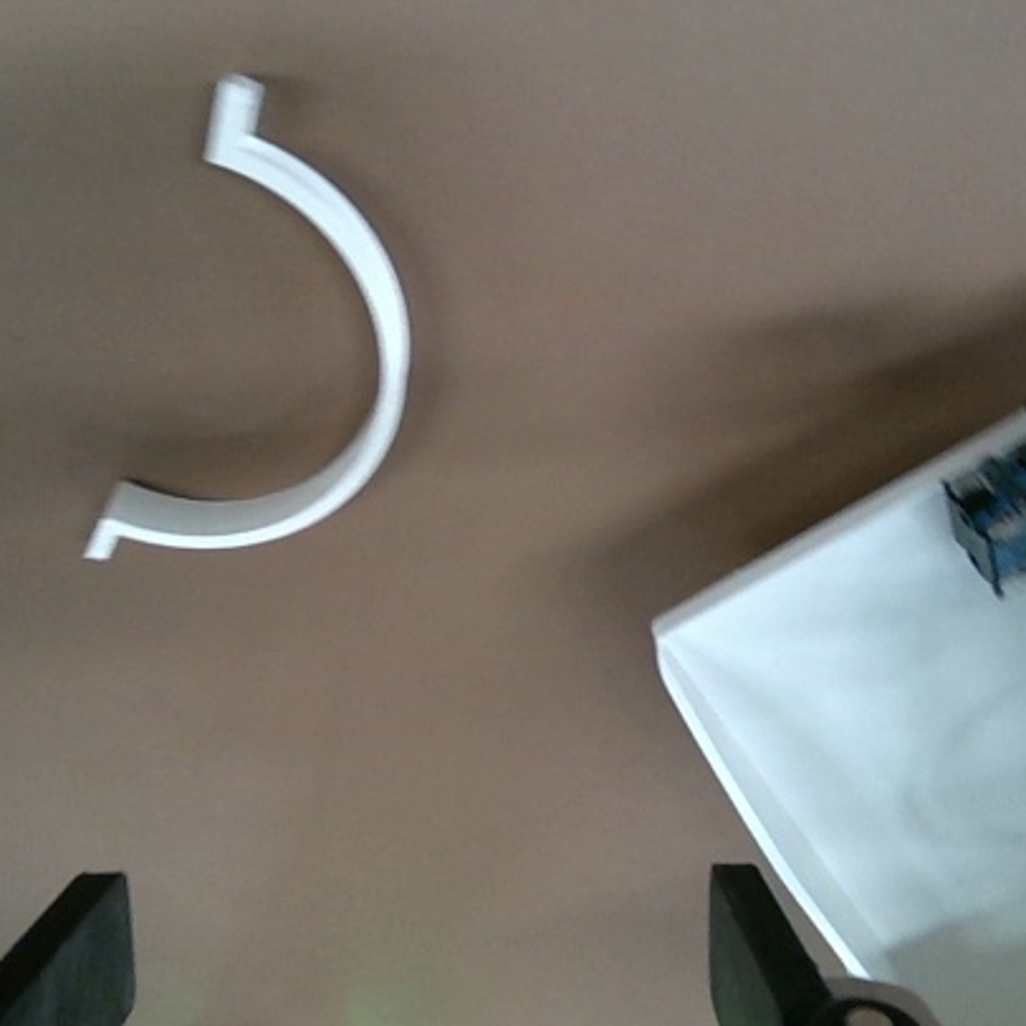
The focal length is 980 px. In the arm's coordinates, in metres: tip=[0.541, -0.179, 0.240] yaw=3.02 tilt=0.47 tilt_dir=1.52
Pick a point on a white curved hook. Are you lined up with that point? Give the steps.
White curved hook: pixel (140, 514)
Spot straight below the gripper: (433, 345)
Error right in the image ≈ -0.119 m
Error up in the image ≈ -0.061 m
Image right, in the arm's axes = (cos(yaw), sin(yaw)) = (cos(3.02), sin(3.02)) = (-0.993, 0.121)
Image up, in the arm's axes = (-sin(yaw), cos(yaw)) = (-0.121, -0.993)
Move = error right × image right + error up × image up = -0.119 × (-0.993, 0.121) + (-0.061) × (-0.121, -0.993) = (0.126, 0.046) m
Goal = tip + move = (0.541, -0.179) + (0.126, 0.046) = (0.667, -0.133) m
Length of the move = √(0.126² + 0.046²) = 0.134 m
Lined up (within 0.02 m)? 0.134 ≥ 0.02, so no
